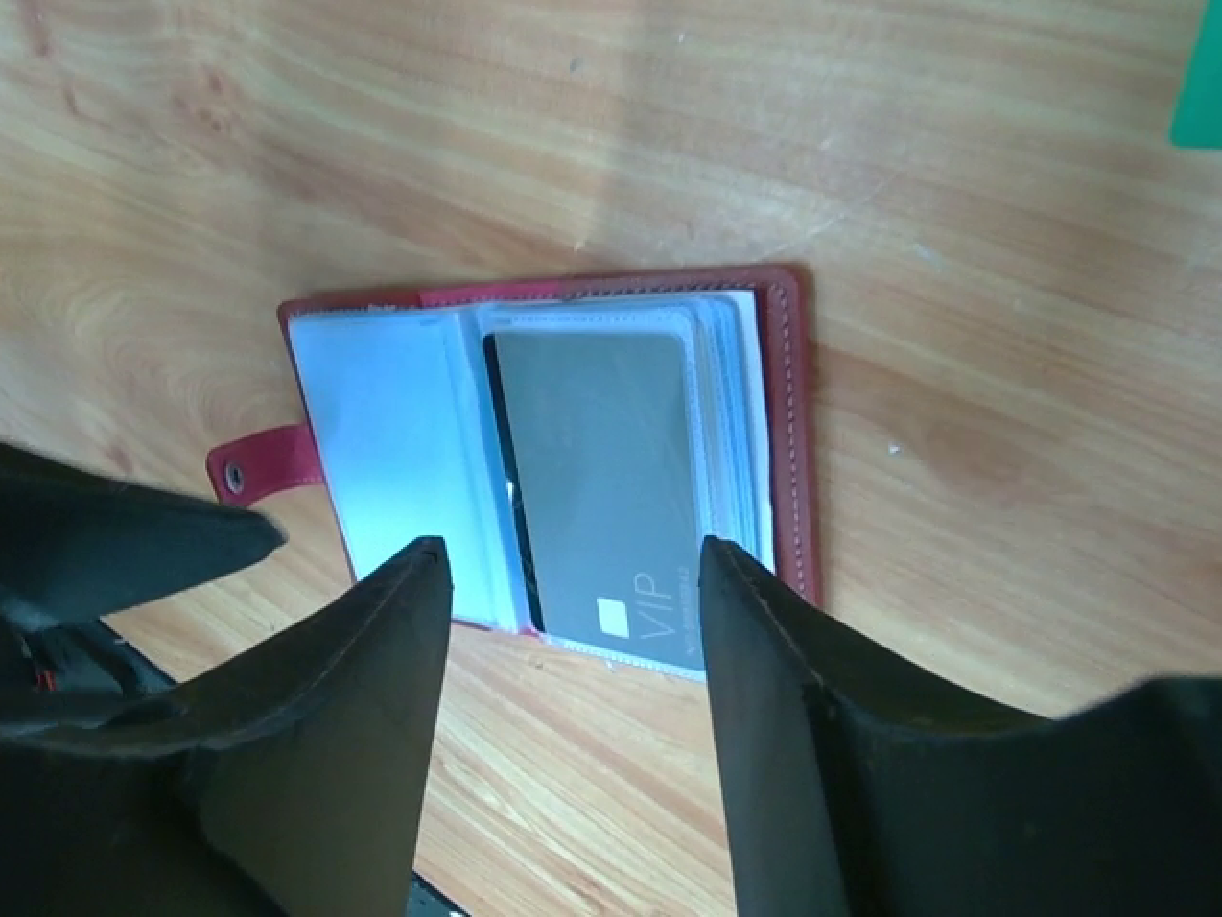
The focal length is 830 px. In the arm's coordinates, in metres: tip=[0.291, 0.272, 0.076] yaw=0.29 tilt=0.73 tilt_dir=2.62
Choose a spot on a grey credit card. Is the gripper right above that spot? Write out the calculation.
Grey credit card: at (589, 394)
Going straight down, the gripper lands at: (665, 464)
Error right in the image ≈ -0.020 m
Error up in the image ≈ 0.014 m
Image right, in the arm's axes = (cos(yaw), sin(yaw)) = (cos(0.29), sin(0.29)) = (0.958, 0.286)
Image up, in the arm's axes = (-sin(yaw), cos(yaw)) = (-0.286, 0.958)
Move = error right × image right + error up × image up = -0.020 × (0.958, 0.286) + 0.014 × (-0.286, 0.958) = (-0.023, 0.008) m
Goal = tip + move = (0.291, 0.272) + (-0.023, 0.008) = (0.268, 0.280) m
Length of the move = √((-0.023)² + 0.008²) = 0.024 m
Lined up (within 0.02 m)? 0.024 ≥ 0.02, so no
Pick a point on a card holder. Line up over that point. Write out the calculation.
Card holder: at (415, 451)
Going straight down, the gripper lands at: (665, 464)
Error right in the image ≈ -0.077 m
Error up in the image ≈ -0.012 m
Image right, in the arm's axes = (cos(yaw), sin(yaw)) = (cos(0.29), sin(0.29)) = (0.958, 0.286)
Image up, in the arm's axes = (-sin(yaw), cos(yaw)) = (-0.286, 0.958)
Move = error right × image right + error up × image up = -0.077 × (0.958, 0.286) + (-0.012) × (-0.286, 0.958) = (-0.070, -0.034) m
Goal = tip + move = (0.291, 0.272) + (-0.070, -0.034) = (0.221, 0.238) m
Length of the move = √((-0.070)² + (-0.034)²) = 0.078 m
Already lined up (within 0.02 m)? 0.078 ≥ 0.02, so no
